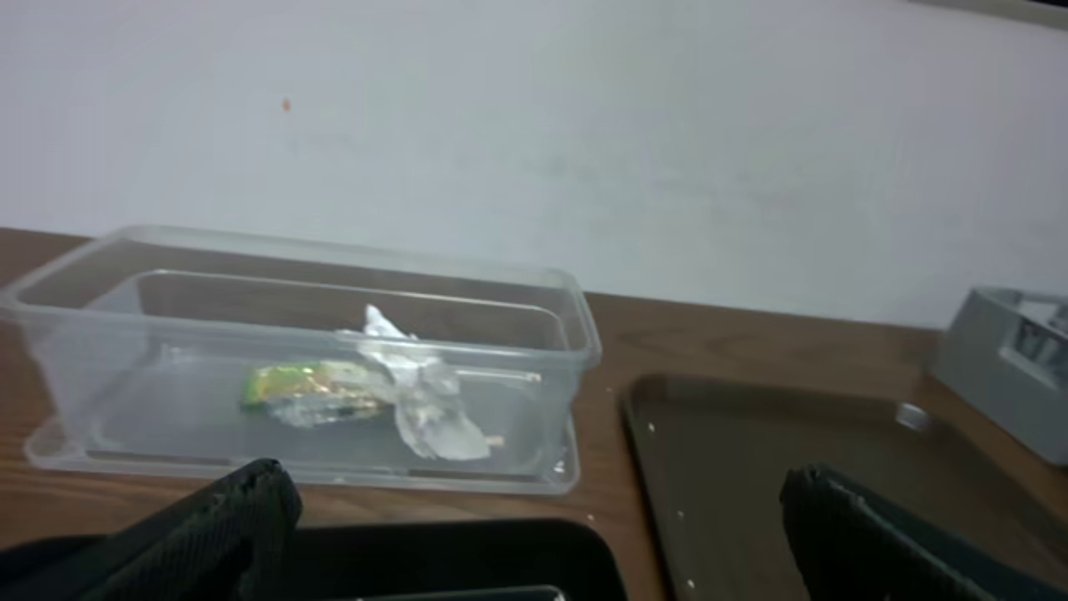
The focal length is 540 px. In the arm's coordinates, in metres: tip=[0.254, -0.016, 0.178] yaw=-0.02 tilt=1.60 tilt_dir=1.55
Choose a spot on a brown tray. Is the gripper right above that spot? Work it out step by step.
Brown tray: pixel (721, 433)
Going straight down, the gripper lands: below the image
Error right in the image ≈ 0.178 m
Error up in the image ≈ 0.277 m
Image right, in the arm's axes = (cos(yaw), sin(yaw)) = (cos(-0.02), sin(-0.02)) = (1.000, -0.020)
Image up, in the arm's axes = (-sin(yaw), cos(yaw)) = (0.020, 1.000)
Move = error right × image right + error up × image up = 0.178 × (1.000, -0.020) + 0.277 × (0.020, 1.000) = (0.184, 0.273) m
Target = tip + move = (0.254, -0.016) + (0.184, 0.273) = (0.438, 0.257) m
Length of the move = √(0.184² + 0.273²) = 0.329 m
Lined up (within 0.02 m)? 0.329 ≥ 0.02, so no
